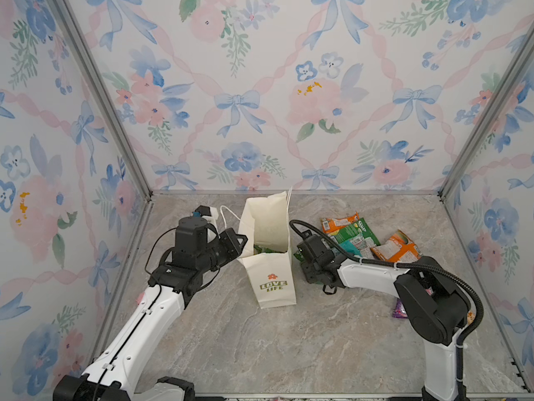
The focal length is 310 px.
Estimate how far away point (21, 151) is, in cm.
64.4
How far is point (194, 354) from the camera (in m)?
0.85
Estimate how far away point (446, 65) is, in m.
0.89
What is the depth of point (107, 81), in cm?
92.2
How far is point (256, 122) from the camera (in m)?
1.04
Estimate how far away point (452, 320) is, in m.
0.53
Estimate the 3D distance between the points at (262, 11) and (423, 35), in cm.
43.3
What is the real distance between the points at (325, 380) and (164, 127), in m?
0.92
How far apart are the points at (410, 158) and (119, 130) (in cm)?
102.4
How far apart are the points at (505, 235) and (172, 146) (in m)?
1.12
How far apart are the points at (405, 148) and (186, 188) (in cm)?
85.1
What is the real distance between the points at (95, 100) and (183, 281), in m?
0.70
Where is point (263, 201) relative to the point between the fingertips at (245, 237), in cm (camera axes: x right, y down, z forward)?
4.5, -9.6, 6.3
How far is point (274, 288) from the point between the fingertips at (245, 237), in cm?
16.6
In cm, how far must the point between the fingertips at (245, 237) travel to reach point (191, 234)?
23.3
